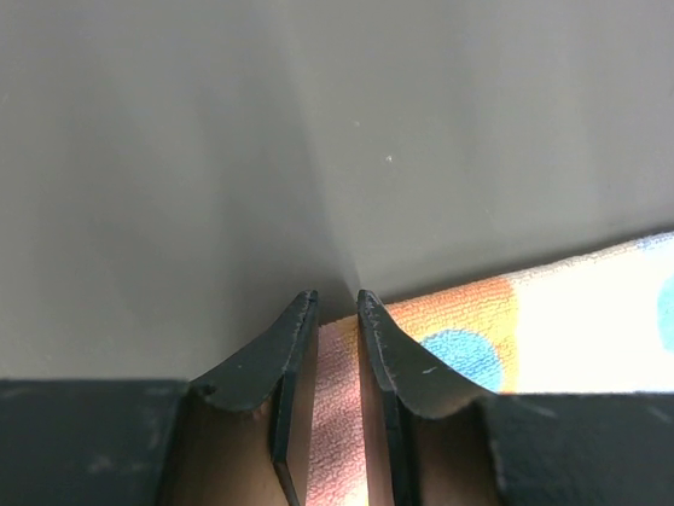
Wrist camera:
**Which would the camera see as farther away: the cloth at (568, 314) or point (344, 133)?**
the cloth at (568, 314)

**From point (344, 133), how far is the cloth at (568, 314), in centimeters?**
about 11.3 cm

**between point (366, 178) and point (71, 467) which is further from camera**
point (366, 178)

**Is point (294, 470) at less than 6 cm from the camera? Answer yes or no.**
no

